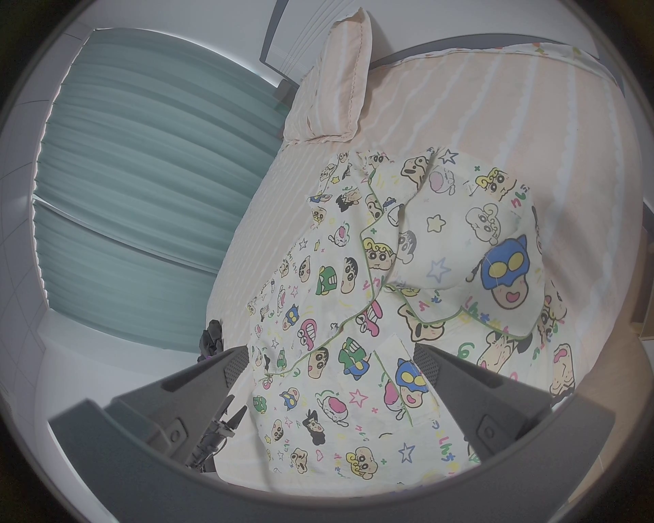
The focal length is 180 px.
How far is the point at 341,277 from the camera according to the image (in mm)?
269

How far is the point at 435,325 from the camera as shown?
14.6cm

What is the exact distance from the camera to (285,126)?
0.762m

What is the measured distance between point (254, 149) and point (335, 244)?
4.748 ft

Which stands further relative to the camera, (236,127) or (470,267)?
(236,127)

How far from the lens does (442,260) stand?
16.2 centimetres

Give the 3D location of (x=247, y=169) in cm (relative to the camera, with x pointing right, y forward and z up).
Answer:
(-66.5, 129.9, 78.0)

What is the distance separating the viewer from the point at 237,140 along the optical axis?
114.7 cm

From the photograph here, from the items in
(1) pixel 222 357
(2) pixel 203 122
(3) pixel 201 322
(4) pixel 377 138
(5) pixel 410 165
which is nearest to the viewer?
(1) pixel 222 357

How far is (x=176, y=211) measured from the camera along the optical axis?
119.2 cm

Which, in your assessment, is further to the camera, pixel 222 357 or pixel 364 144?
pixel 364 144

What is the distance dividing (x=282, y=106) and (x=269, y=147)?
374 mm

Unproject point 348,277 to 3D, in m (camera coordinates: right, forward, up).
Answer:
(0.032, 0.254, -0.023)

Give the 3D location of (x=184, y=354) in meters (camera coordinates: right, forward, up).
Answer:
(-2.031, 1.900, -1.320)

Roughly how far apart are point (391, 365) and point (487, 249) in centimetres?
15.1

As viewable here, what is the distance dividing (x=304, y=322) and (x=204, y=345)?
0.725m

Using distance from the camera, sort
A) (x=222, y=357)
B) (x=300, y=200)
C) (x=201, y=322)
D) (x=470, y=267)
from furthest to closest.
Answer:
(x=201, y=322)
(x=300, y=200)
(x=470, y=267)
(x=222, y=357)

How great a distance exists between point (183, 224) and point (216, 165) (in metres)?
0.594

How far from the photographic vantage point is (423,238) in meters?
0.179

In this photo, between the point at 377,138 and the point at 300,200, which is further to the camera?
the point at 300,200

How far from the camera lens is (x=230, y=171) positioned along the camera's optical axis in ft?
4.093

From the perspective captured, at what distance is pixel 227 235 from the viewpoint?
4.945 ft

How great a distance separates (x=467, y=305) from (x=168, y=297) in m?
2.302
